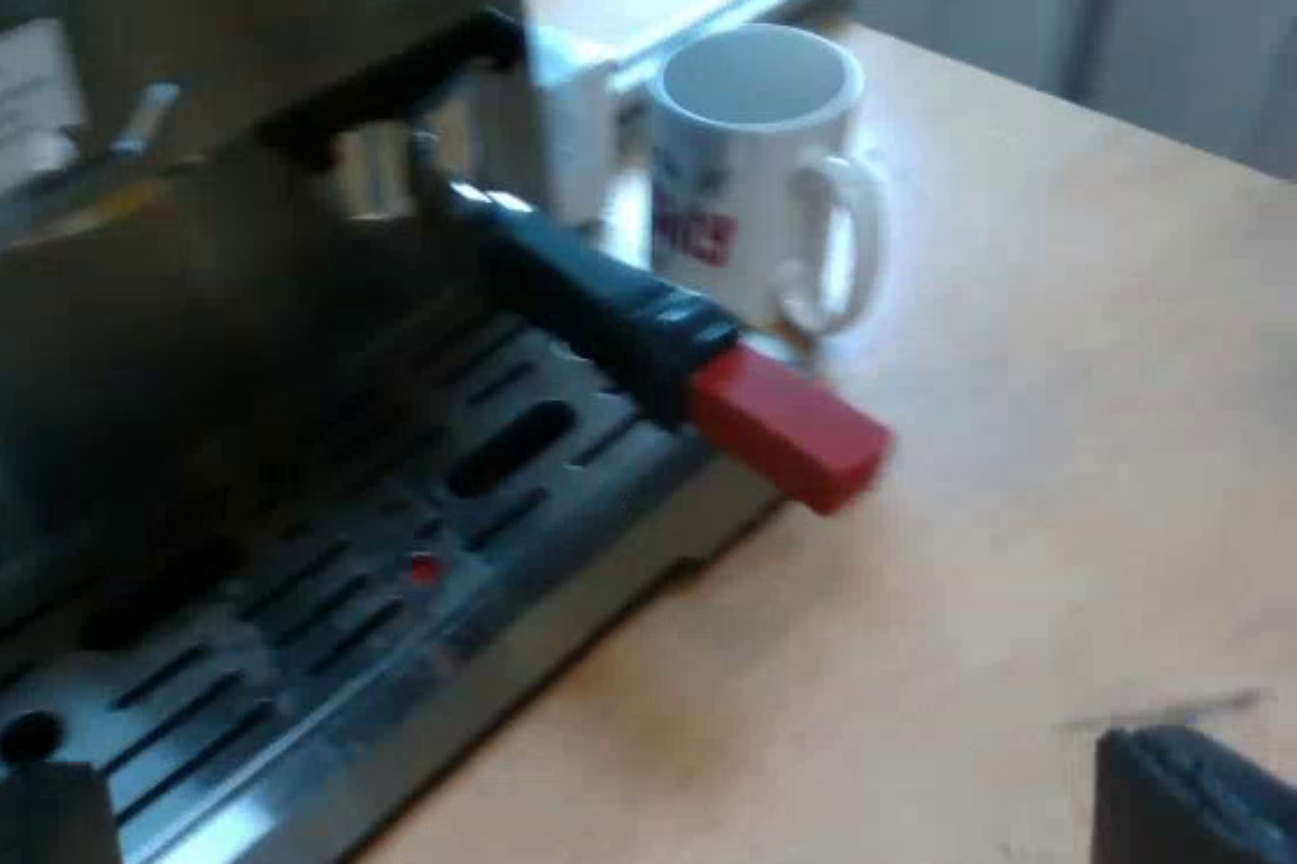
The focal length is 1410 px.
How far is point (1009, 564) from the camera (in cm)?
49.5
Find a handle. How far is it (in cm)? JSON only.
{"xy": [855, 187], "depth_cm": 52.1}
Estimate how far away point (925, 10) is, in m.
1.474
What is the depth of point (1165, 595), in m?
0.483
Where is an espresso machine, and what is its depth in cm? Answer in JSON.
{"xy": [222, 490], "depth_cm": 45.2}
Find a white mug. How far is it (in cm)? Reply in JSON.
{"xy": [750, 103], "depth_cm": 59.0}
